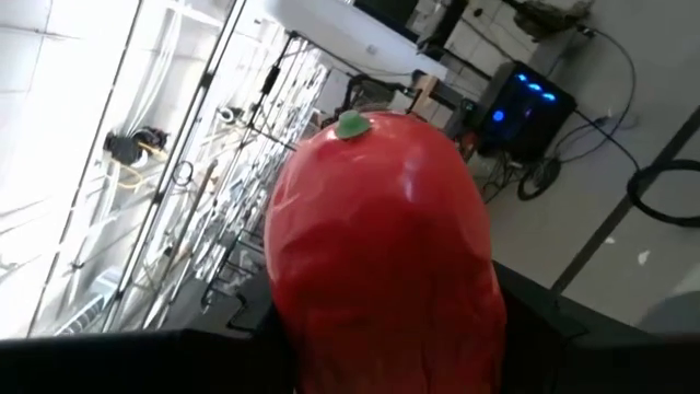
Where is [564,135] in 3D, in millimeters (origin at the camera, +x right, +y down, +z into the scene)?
(1329, -408, 2200)

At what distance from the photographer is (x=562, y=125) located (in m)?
2.274

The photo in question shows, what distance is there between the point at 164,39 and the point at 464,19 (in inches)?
105.94

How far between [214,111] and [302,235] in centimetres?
427.4

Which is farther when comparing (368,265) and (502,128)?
(502,128)

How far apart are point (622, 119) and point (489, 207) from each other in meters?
1.014

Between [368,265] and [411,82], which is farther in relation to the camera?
[411,82]

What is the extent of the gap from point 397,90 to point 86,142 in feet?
8.387

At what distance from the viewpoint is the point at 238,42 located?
3682 millimetres

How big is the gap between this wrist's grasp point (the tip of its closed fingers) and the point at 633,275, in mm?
1715

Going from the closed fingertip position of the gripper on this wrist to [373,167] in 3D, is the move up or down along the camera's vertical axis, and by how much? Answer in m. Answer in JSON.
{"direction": "up", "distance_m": 0.025}

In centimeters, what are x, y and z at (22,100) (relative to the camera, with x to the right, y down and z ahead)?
(-226.6, -68.7, 240.4)

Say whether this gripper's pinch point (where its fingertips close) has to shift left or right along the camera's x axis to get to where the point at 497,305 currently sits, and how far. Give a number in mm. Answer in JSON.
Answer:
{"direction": "right", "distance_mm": 20}

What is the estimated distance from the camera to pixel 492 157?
2.846 meters

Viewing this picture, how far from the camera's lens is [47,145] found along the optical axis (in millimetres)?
2622

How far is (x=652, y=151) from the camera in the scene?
1577mm

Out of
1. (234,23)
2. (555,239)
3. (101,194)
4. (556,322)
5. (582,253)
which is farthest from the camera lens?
(234,23)

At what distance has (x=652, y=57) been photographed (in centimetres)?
184.0

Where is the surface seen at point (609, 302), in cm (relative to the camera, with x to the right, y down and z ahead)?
(104.8, 41.6, 142.7)

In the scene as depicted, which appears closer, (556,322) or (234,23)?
(556,322)

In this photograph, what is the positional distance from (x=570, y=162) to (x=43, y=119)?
3.575 meters

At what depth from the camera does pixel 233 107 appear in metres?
3.997

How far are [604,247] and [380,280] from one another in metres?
1.883

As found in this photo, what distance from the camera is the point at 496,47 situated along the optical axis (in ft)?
9.805

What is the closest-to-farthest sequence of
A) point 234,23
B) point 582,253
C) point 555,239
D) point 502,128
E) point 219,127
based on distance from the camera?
point 582,253 < point 555,239 < point 502,128 < point 234,23 < point 219,127

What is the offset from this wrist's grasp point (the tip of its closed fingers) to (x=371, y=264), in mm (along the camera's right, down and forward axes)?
(-7, -7, -43)

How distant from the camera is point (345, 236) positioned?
6.6 cm
